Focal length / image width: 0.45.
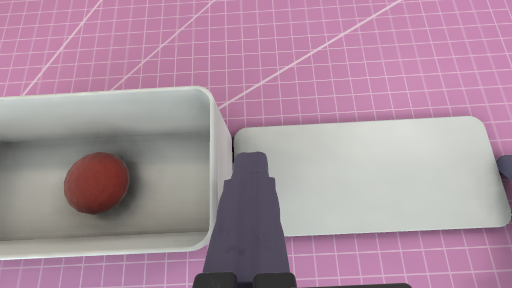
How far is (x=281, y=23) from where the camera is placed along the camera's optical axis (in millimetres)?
369

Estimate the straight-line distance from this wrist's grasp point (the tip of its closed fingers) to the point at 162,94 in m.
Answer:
0.110

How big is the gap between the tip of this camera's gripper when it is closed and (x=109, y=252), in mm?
124

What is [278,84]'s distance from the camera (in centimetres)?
34.2

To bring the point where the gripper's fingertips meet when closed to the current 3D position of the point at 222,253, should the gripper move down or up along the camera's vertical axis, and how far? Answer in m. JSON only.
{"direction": "down", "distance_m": 0.024}

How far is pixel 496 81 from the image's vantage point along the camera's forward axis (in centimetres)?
33.3

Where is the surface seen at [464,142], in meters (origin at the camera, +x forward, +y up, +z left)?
(0.300, 0.002, -0.261)

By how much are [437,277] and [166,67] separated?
43.9 cm

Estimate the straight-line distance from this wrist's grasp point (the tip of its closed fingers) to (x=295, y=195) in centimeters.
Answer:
14.1

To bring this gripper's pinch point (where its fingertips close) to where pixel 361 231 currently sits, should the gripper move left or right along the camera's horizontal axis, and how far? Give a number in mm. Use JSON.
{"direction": "right", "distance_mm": 125}

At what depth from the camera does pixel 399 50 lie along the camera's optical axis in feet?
1.149

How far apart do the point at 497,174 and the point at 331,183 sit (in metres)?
0.199

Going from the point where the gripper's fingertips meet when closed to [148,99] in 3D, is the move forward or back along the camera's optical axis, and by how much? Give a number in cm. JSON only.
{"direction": "forward", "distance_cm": 5.6}

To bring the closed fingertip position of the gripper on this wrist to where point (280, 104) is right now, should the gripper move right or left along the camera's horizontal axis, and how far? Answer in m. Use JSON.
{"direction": "right", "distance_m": 0.037}

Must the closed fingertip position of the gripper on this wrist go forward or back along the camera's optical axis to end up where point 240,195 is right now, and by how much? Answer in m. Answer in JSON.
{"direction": "back", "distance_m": 0.055}

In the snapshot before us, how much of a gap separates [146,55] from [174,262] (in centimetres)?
29.4

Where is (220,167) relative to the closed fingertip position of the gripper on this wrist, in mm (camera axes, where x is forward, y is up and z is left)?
(50, -8, 29)

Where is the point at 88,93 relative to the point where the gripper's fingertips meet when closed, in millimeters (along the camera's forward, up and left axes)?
(43, 58, 144)

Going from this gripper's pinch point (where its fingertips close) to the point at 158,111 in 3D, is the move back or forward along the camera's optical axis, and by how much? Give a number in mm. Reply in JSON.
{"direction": "forward", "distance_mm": 83}

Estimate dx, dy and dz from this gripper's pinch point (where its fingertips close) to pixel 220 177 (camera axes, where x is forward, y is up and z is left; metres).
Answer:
(0.047, -0.017, 0.029)
